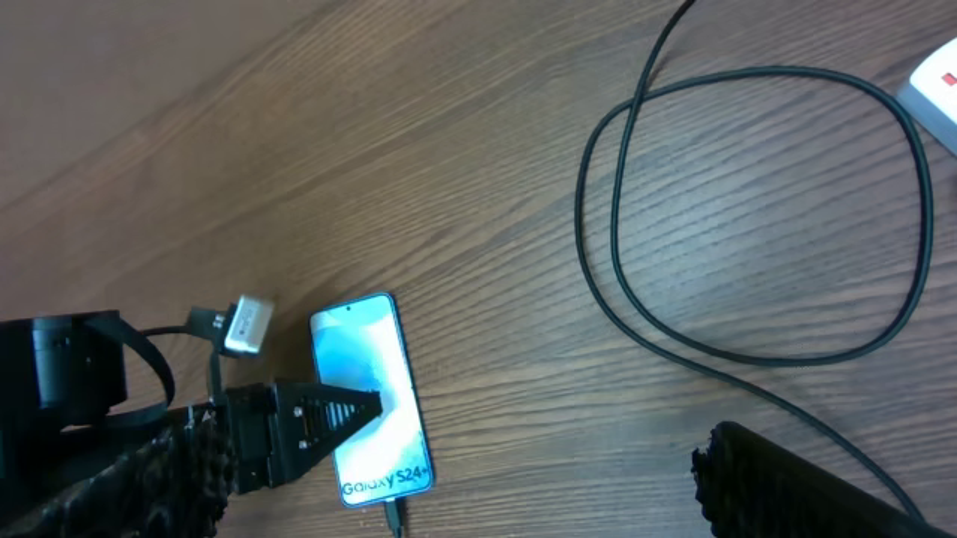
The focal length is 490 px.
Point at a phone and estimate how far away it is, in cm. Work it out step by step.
Pixel: (383, 461)
Endpoints: (346, 302), (390, 499)
Size in pixels = √((390 - 346)² + (499 - 302)²) = 202 px
Physical size ≈ 16.3 cm
Depth = focal length · physical size / size in pixels = 490 · 16.3 / 202 = 39.5 cm
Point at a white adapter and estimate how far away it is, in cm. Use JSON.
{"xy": [929, 91], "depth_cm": 25.9}
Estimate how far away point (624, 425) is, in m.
0.328
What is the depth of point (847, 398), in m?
0.282
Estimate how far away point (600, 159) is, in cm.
35.1
